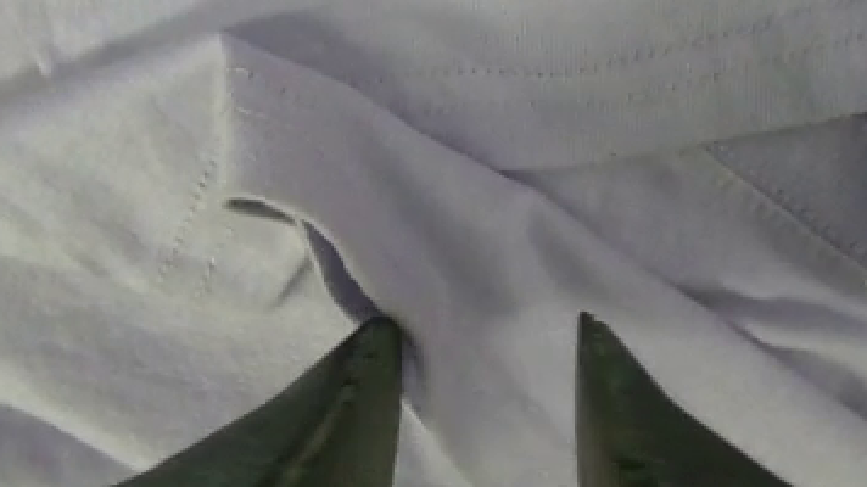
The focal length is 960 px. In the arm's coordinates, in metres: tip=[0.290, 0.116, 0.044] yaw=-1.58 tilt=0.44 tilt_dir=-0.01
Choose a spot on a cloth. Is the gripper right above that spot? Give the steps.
Cloth: pixel (203, 3)
Where the gripper would land: (488, 282)
Gap right in the picture: about -0.046 m
Gap up in the picture: about 0.047 m
Picture right, in the arm's axes = (cos(yaw), sin(yaw)) = (cos(-1.58), sin(-1.58)) = (-0.009, -1.000)
Picture up, in the arm's axes = (-sin(yaw), cos(yaw)) = (1.000, -0.009)
Move = gap right * picture right + gap up * picture up = -0.046 * (-0.009, -1.000) + 0.047 * (1.000, -0.009) = (0.047, 0.046) m
New position = tip + move = (0.290, 0.116) + (0.047, 0.046) = (0.337, 0.162) m
Length of the move = sqrt(0.047^2 + 0.046^2) = 0.066 m
Lined up (within 0.02 m)? 0.066 >= 0.02, so no
